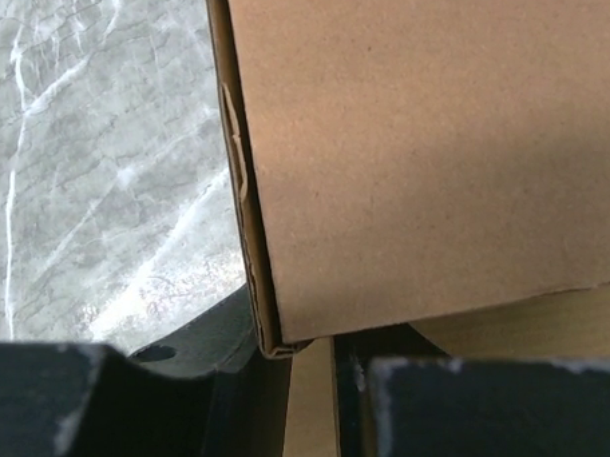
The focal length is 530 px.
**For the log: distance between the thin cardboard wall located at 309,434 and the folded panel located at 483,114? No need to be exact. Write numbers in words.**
One hundred thirty-one millimetres

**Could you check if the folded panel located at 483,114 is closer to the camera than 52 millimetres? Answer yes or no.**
No

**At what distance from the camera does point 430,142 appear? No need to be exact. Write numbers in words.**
Seventy-six millimetres

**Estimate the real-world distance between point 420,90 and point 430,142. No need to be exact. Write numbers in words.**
Eight millimetres

